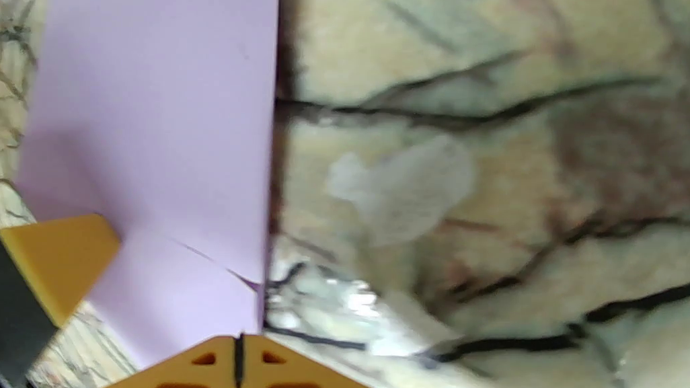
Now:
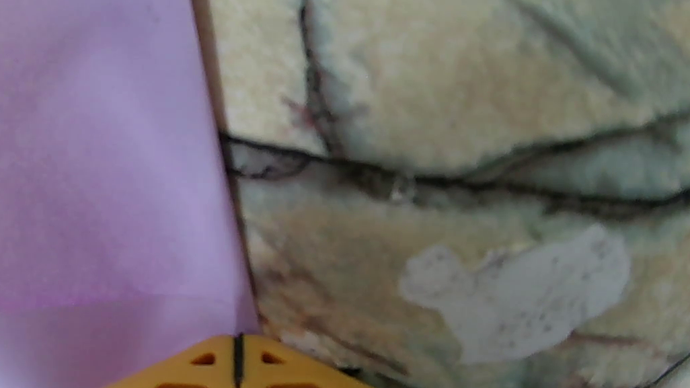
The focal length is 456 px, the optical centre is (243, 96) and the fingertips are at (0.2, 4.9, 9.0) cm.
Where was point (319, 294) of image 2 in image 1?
[278, 200]
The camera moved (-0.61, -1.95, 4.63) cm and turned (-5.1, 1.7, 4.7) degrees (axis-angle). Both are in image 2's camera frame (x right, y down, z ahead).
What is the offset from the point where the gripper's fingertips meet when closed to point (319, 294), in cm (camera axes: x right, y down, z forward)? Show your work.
Same point in image 1: (278, 200)
Lens distortion: too large to triangulate
Depth ≈ 7.5 cm
Right of the camera ≈ 1.4 cm
Down from the camera ≈ 3.6 cm
From the fingertips = (right, down, depth) − fingertips = (1.4, 3.6, 7.5) − (0.2, 4.9, 9.0) = (1.2, -1.3, -1.5) cm
If I closed now, would that point be between the fingertips? no
